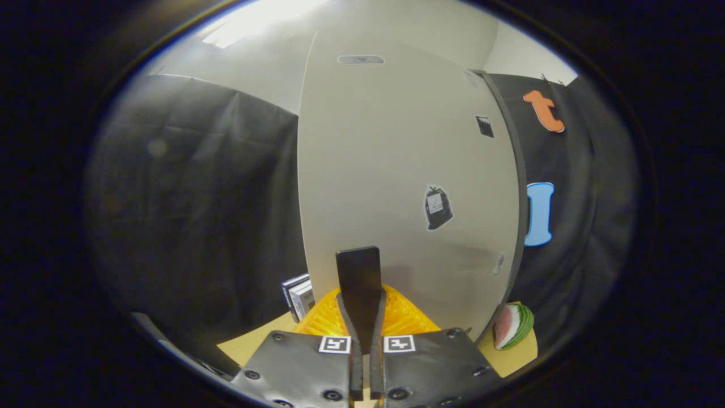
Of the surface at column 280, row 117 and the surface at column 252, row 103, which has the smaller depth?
The surface at column 252, row 103

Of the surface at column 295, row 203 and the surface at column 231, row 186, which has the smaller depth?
The surface at column 231, row 186

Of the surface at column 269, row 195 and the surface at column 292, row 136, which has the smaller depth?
The surface at column 269, row 195

